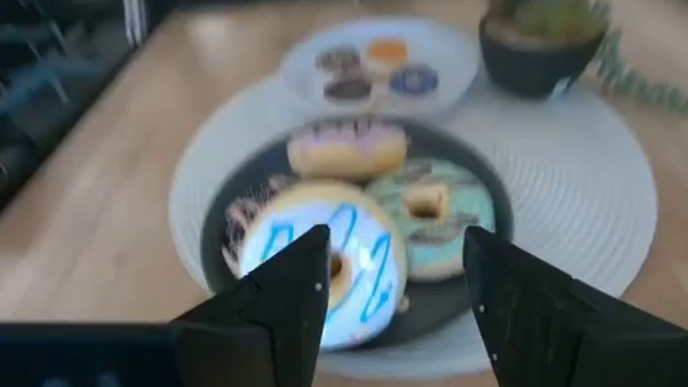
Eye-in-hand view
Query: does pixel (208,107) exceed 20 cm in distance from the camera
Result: yes
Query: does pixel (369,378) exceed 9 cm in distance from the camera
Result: yes
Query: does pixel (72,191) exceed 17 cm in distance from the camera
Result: yes
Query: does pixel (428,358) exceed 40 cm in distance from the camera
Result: no
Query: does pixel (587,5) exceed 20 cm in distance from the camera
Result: yes
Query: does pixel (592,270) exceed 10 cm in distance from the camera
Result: yes
